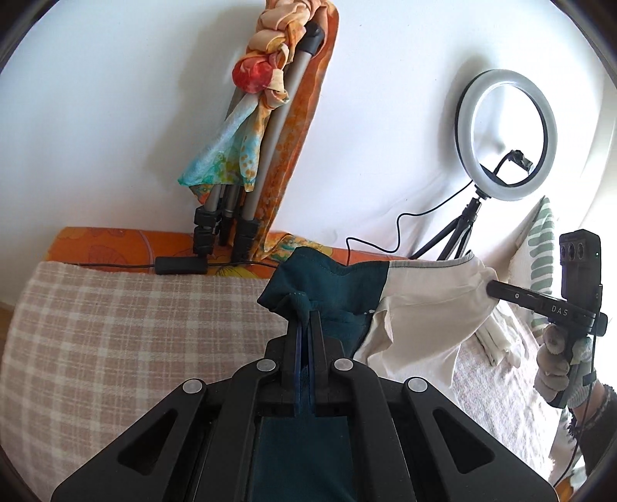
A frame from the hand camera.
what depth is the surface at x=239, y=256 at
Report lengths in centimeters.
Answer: 29 cm
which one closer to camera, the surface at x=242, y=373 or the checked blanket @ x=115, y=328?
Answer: the surface at x=242, y=373
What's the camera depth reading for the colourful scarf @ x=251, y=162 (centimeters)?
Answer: 20 cm
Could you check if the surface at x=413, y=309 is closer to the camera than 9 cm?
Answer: no
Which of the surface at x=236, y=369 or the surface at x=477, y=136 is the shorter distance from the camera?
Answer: the surface at x=236, y=369
